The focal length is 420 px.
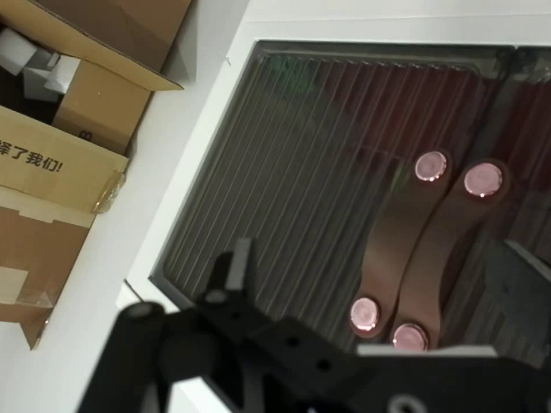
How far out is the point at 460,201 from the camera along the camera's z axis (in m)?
0.18

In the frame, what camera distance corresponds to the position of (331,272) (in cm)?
21.7

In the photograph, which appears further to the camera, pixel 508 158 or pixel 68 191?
pixel 68 191

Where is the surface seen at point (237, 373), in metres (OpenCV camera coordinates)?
(-0.010, 0.045, 0.115)

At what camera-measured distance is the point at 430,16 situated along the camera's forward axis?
216 mm

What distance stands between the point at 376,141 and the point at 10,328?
127.6 centimetres

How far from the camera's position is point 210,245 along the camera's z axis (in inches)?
11.35

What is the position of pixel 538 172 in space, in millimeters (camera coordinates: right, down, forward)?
(108, -14, 169)

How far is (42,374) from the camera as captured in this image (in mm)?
962

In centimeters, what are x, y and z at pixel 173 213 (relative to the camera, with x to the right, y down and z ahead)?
(-7.8, 0.5, 32.4)

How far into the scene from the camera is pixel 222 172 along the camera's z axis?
0.996 ft

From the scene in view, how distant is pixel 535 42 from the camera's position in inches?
7.13

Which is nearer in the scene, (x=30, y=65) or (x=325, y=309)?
(x=325, y=309)

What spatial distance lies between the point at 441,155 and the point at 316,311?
0.10 m

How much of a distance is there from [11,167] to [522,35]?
947mm

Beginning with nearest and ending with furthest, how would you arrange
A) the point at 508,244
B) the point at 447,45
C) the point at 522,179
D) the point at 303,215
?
the point at 508,244, the point at 522,179, the point at 447,45, the point at 303,215

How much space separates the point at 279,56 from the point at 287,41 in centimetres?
1.2

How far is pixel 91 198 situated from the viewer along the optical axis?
3.243 ft

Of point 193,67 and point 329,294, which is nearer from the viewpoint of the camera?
point 329,294

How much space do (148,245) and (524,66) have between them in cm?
27.3

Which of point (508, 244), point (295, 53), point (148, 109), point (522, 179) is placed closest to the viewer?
point (508, 244)

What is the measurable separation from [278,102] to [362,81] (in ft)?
0.22

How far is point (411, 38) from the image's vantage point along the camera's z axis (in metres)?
0.22
